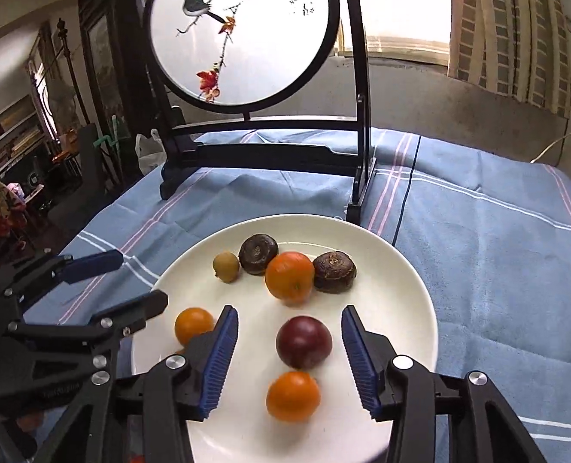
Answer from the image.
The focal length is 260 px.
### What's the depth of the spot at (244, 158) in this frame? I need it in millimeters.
The depth is 409 millimeters.

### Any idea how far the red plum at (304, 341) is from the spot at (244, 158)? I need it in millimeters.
About 316 millimeters apart.

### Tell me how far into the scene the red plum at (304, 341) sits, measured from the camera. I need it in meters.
I'd say 0.170 meters.

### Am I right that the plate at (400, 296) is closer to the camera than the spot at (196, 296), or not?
yes

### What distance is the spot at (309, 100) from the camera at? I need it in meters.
Somewhere near 0.995 meters.

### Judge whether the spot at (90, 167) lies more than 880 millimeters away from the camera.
yes

